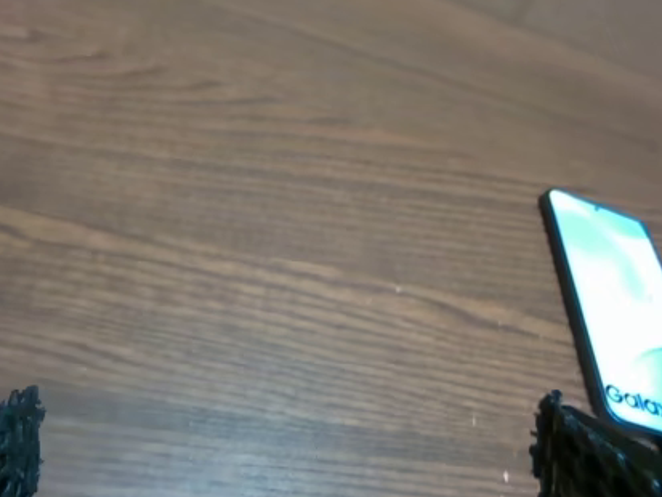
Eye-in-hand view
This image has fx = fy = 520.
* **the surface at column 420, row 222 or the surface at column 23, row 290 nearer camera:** the surface at column 23, row 290
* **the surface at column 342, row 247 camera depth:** 25.1 centimeters
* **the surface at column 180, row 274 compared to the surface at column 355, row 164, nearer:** the surface at column 180, row 274
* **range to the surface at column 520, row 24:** 55.1 centimeters
